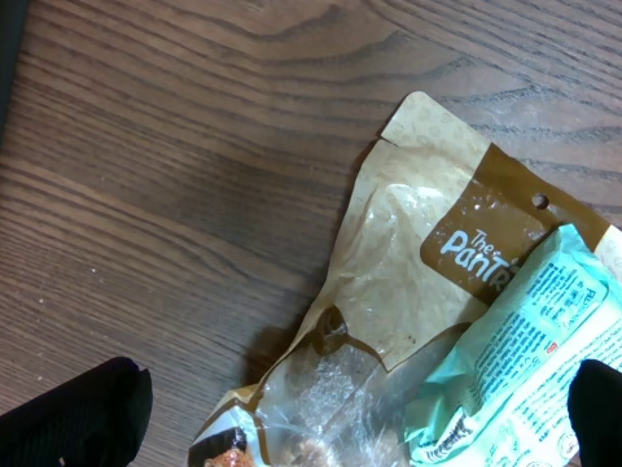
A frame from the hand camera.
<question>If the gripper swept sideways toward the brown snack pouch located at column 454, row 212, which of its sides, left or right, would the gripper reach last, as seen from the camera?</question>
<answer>right</answer>
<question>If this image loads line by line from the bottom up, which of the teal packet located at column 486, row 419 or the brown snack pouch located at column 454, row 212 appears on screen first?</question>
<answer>the teal packet</answer>
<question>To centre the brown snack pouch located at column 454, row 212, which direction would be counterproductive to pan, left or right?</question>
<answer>left</answer>
